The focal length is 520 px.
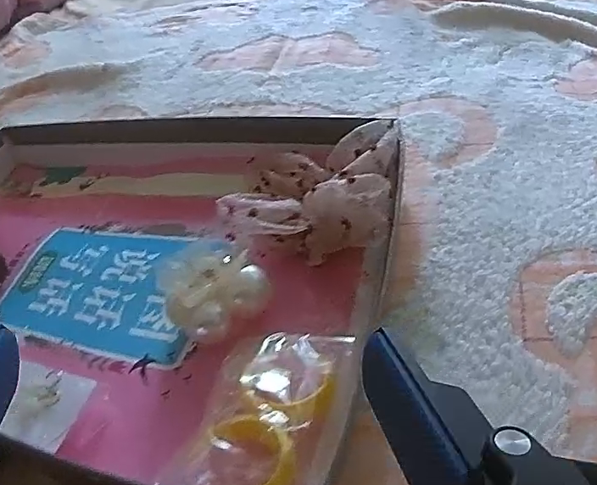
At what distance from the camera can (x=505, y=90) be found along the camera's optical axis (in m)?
0.385

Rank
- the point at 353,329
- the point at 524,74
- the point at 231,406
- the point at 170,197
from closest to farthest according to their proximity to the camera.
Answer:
the point at 231,406
the point at 353,329
the point at 170,197
the point at 524,74

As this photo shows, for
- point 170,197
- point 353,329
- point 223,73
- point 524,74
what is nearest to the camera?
point 353,329

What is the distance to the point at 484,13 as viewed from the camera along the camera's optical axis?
50.0 cm

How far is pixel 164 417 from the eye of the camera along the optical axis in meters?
0.198

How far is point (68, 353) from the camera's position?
0.741 feet

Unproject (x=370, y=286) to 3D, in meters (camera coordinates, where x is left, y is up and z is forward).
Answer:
(-0.032, -0.019, 0.229)

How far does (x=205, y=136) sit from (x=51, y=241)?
119 mm

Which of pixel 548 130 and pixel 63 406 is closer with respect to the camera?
pixel 63 406

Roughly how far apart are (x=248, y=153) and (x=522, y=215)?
0.171 m

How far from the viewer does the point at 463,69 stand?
424 mm

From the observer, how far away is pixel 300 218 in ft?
0.821

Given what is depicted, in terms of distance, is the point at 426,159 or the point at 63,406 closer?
the point at 63,406

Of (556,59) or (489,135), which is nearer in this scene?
(489,135)

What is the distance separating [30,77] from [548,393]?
0.585 m

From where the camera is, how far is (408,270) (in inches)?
9.97

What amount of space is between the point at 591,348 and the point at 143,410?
0.635 feet

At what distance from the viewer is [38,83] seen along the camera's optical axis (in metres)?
0.519

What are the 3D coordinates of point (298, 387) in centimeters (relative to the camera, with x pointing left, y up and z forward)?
(-0.1, -5.3, 18.8)

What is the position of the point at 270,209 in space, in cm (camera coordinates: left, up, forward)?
(1.4, 1.6, 25.0)

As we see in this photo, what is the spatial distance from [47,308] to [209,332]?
0.325 feet

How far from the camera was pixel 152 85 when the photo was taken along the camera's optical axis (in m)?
0.475

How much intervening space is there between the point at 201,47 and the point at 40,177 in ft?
0.827
